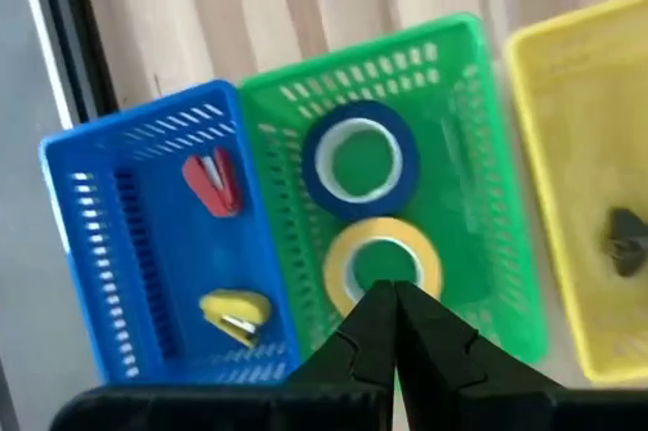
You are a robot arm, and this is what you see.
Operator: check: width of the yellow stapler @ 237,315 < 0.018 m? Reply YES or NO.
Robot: NO.
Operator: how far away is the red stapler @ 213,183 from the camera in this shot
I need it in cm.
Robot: Maybe 24.0 cm.
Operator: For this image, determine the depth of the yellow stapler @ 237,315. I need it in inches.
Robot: The depth is 9.5 in.
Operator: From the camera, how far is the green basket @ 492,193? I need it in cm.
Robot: I'd estimate 20.0 cm.
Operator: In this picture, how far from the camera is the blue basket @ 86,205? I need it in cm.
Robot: The camera is 22.6 cm from the blue basket @ 86,205.
